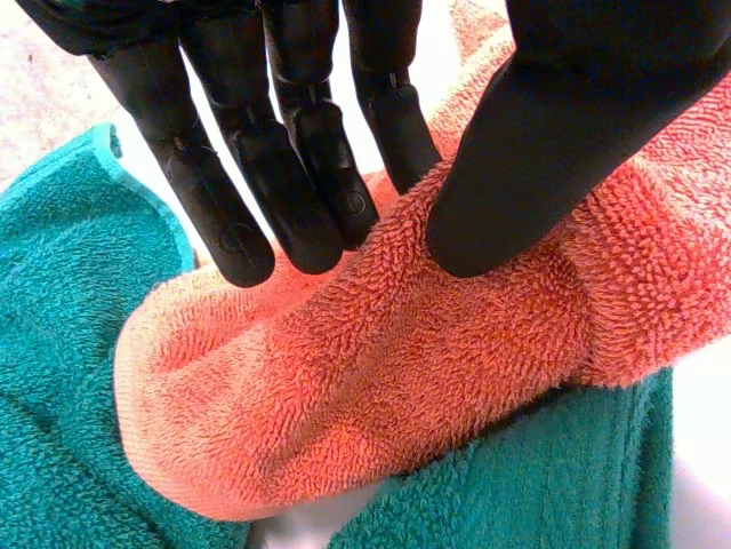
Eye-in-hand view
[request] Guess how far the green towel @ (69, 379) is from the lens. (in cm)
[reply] 19.9 cm
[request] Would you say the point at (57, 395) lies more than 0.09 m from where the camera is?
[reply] Yes
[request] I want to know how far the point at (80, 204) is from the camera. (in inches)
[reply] 9.7 in
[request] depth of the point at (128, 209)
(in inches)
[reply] 9.7 in
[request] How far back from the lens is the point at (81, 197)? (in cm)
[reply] 24.6 cm
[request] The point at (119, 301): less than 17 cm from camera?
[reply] No
